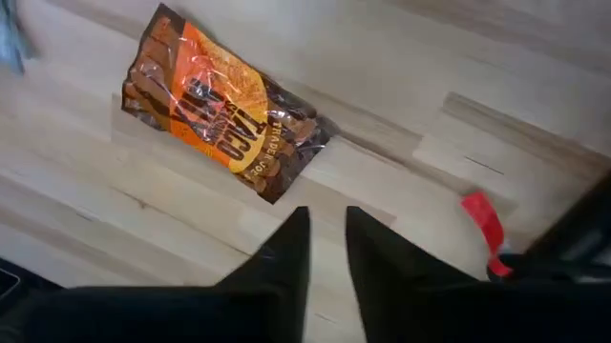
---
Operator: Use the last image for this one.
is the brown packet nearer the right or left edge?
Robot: Left
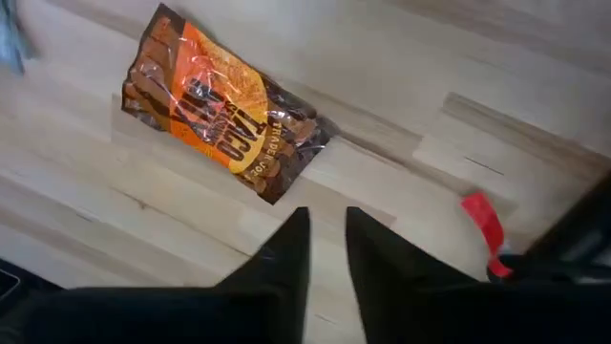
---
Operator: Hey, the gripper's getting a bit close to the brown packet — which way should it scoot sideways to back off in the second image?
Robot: Right
